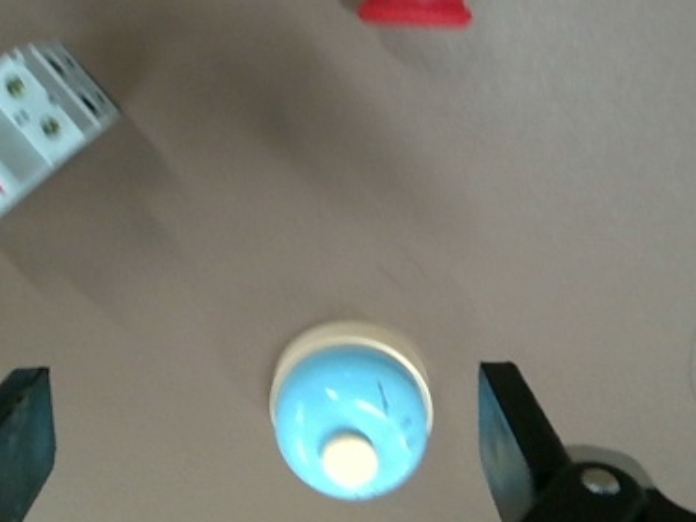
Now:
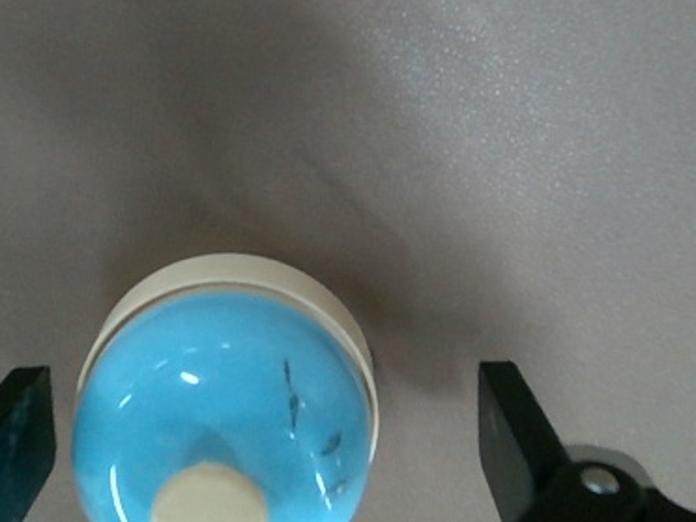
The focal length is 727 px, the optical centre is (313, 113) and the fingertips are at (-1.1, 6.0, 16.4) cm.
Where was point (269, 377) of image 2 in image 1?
[371, 390]
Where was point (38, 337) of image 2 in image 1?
[247, 375]
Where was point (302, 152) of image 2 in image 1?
[379, 265]
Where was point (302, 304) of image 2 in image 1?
[385, 352]
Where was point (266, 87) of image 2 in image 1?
[357, 232]
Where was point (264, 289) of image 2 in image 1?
[365, 345]
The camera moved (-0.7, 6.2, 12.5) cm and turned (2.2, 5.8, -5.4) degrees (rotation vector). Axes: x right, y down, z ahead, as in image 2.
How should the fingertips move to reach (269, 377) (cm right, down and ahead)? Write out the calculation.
Match in image 1: (371, 390)
Lens distortion: too large to triangulate
Depth ≈ 12.6 cm
Right of the camera = (x - centre x) · depth / focal length = (269 - 313) · 12.6 / 727 = -0.8 cm
Down from the camera = (y - centre y) · depth / focal length = (377 - 113) · 12.6 / 727 = 4.6 cm
From the fingertips = (right, down, depth) - fingertips = (-0.8, 4.6, 12.6) - (-1.1, 6.0, 16.4) = (0.3, -1.4, -3.8) cm
Between the fingers? maybe
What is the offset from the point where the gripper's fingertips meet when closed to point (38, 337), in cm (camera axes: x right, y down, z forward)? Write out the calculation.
Match in image 1: (247, 375)
Lens distortion: small
With the camera's turn undone = (247, 375) rotated by (-2.2, -5.8, 5.4) degrees = (144, 400)
Parallax in x = 144 - 38 = 106 px
Pixels from centre = 144 - 313 = -169 px
Depth = (focal length · move right - pixels from centre · move ahead) / parallax = (727 · (-0.7) - (-169) · 12.5) / 106 = (-508.9 - (-2112.5)) / 106 = 1603.6 / 106 = 15.1 cm
Right of the camera = (x - centre x) · depth / focal length = (38 - 313) · 15.1 / 727 = -5.7 cm
Down from the camera = (y - centre y) · depth / focal length = (337 - 113) · 15.1 / 727 = 4.7 cm
From the fingertips = (right, down, depth) - fingertips = (-5.7, 4.7, 15.1) - (-1.1, 6.0, 16.4) = (-4.6, -1.3, -1.3) cm
Between the fingers? maybe
